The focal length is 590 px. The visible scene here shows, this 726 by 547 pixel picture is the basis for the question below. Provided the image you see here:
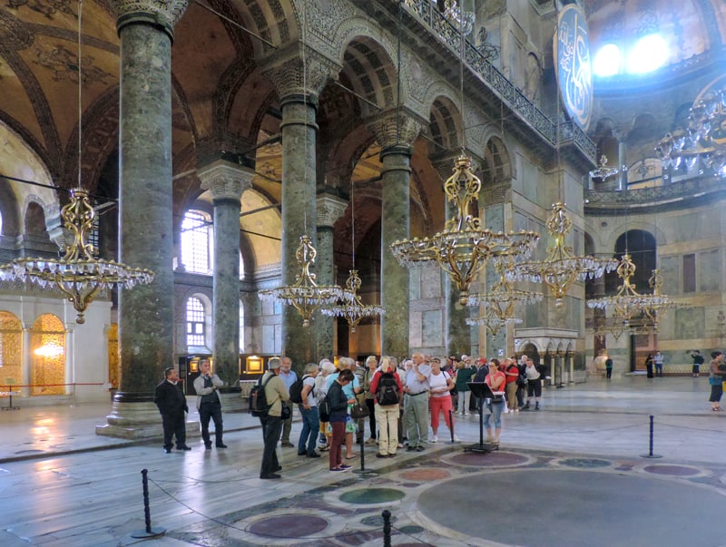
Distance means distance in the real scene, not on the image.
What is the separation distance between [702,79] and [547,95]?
33.9 ft

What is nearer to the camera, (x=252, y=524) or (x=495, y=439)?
(x=252, y=524)

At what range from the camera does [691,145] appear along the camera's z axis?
13914 millimetres

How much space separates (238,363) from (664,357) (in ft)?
69.4

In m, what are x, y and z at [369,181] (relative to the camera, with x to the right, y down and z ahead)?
(0.27, -3.58, 23.09)

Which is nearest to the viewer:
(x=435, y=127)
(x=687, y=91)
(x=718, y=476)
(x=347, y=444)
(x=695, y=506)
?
(x=695, y=506)

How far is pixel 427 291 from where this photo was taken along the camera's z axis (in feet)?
71.5

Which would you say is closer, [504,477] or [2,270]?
[504,477]

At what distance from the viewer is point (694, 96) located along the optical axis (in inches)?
1085

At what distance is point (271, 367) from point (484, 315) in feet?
39.6

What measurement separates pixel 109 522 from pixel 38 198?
1533cm

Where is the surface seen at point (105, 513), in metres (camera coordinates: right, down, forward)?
(-2.06, 1.93, 4.73)

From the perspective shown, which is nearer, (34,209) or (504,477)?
(504,477)

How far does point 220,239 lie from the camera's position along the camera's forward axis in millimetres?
13539

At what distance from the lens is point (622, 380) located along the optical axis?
2480 centimetres

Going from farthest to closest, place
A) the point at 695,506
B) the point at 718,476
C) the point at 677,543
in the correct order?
the point at 718,476, the point at 695,506, the point at 677,543

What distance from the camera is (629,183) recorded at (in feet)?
97.1

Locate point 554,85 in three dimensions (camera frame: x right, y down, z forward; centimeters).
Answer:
(719, -704, 2212)

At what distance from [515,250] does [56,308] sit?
1358 centimetres

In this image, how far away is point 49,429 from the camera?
32.4 ft

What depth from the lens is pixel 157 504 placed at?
16.4 ft

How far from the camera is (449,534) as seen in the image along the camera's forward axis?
4.19 m

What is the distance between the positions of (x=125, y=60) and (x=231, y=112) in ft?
19.4
